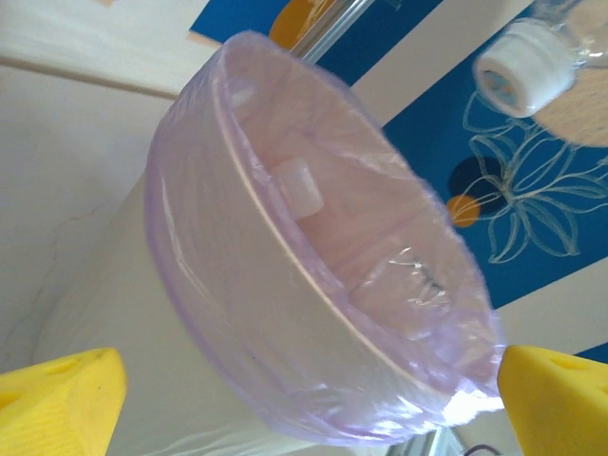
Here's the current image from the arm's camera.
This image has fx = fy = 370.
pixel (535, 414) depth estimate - 80 mm
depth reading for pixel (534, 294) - 661 mm
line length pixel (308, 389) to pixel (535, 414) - 99 mm
